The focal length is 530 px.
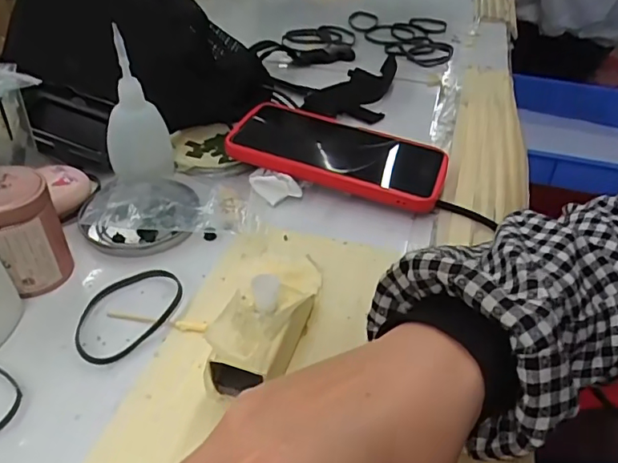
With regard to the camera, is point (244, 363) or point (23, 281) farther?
point (23, 281)

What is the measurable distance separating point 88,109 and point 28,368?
23.4cm

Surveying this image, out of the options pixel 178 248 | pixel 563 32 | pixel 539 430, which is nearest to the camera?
pixel 539 430

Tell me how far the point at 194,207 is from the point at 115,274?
68mm

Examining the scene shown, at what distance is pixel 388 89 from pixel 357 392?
0.445 metres

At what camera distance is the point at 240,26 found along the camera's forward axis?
33.27 inches

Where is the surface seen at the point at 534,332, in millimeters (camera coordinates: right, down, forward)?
(82, 37, 191)

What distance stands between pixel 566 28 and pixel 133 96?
3.942ft

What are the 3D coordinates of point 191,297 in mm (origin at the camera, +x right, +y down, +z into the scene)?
(-72, 41, 333)

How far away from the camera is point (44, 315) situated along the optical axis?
314 mm

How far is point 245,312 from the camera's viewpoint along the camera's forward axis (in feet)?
0.900

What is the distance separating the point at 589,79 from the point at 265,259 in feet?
4.439

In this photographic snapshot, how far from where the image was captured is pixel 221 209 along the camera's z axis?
378 mm

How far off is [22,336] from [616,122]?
4.277ft

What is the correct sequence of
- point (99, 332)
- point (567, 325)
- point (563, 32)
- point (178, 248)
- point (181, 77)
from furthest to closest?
1. point (563, 32)
2. point (181, 77)
3. point (178, 248)
4. point (99, 332)
5. point (567, 325)

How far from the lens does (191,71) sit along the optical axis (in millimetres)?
457

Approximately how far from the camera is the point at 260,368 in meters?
0.249

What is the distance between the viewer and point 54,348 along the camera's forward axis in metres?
0.297

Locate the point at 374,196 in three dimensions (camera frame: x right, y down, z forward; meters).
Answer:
(0.049, -0.026, 0.393)

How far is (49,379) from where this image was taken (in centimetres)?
28.1

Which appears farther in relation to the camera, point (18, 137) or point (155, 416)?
point (18, 137)

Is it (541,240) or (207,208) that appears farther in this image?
(207,208)

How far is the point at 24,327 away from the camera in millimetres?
307
